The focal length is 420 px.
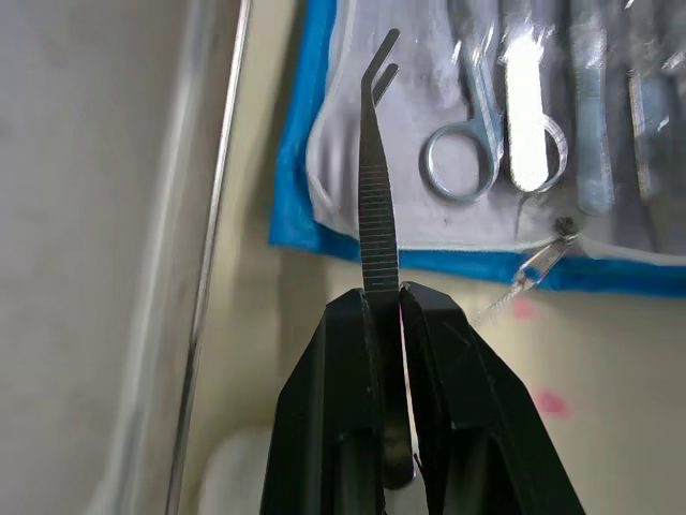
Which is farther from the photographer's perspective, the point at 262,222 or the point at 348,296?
the point at 262,222

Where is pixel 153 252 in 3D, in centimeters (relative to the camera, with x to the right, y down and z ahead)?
(-6.3, -0.1, 13.9)

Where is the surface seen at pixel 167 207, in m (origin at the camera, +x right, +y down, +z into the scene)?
(-0.058, -0.016, 0.138)

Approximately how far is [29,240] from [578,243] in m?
0.18

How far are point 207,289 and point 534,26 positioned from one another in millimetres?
139

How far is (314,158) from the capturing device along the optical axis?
0.409 feet

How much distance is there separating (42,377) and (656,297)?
0.20 metres

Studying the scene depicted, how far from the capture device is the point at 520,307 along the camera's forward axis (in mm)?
133

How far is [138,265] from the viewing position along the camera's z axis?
0.14 metres

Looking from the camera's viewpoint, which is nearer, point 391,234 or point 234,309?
point 391,234

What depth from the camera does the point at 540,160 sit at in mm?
129

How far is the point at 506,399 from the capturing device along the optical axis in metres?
0.06

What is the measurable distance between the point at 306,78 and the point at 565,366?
4.78 inches

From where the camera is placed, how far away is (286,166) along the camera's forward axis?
124 millimetres

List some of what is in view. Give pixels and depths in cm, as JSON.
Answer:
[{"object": "slim curved forceps", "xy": [377, 215], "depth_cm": 10.1}]

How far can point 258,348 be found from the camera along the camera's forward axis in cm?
13.3

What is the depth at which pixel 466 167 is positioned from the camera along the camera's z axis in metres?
0.13

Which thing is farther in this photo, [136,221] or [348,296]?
[136,221]
